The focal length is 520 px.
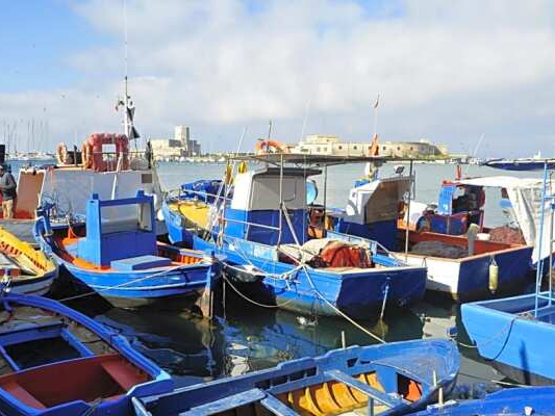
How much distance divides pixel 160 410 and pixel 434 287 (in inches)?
371

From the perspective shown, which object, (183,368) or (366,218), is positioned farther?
(366,218)

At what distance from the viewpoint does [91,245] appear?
12.5m

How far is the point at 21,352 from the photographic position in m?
8.07

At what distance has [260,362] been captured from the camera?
987 centimetres

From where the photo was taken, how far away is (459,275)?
42.3 feet

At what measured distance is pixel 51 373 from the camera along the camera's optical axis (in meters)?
6.68

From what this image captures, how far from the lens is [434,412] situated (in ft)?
18.3

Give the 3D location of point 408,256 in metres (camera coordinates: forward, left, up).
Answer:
(13.54, -3.41, -1.26)

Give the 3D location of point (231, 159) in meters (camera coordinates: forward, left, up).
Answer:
(13.02, 1.14, 1.20)

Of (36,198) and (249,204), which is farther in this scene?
(36,198)

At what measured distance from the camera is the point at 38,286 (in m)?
10.6

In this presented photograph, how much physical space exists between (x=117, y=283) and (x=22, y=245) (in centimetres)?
370

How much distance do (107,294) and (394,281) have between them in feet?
20.7

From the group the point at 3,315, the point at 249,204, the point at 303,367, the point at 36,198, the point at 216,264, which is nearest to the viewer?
the point at 303,367

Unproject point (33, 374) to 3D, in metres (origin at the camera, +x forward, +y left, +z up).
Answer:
(6.57, 3.04, -2.08)

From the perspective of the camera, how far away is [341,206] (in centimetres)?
3488

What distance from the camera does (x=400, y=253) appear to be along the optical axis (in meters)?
14.3

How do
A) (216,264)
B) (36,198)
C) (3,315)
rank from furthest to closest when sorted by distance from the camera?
(36,198) → (216,264) → (3,315)

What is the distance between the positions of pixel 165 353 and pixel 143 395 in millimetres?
4668

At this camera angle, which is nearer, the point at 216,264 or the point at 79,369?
the point at 79,369

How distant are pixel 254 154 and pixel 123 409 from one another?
8.31 metres

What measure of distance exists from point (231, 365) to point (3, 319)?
392 centimetres
